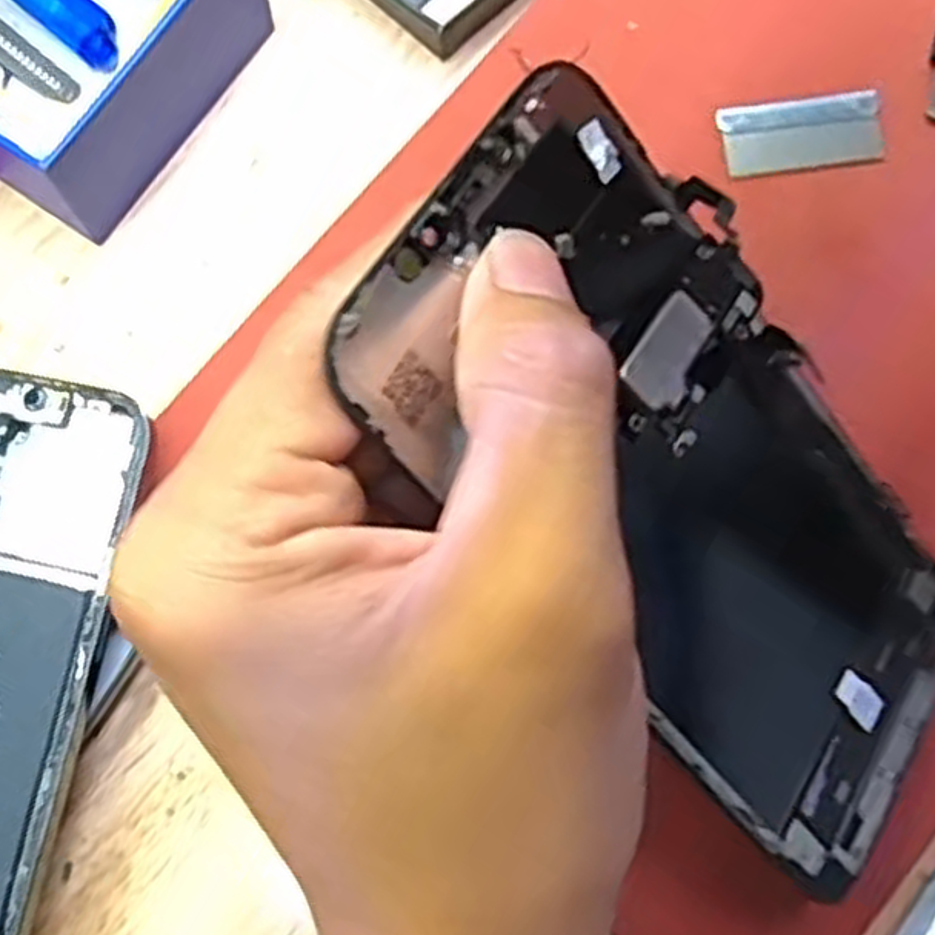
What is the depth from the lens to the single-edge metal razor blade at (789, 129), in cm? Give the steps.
Opposite edges: (721, 146), (882, 125)
Real size across the view: about 4.1 cm
Size in pixels = sqrt((882 - 721)^2 + (146 - 125)^2) = 162 px
Focal length: about 1070 px
Depth = focal length * real size / size in pixels = 1070 * 4.1 / 162 = 27.1 cm
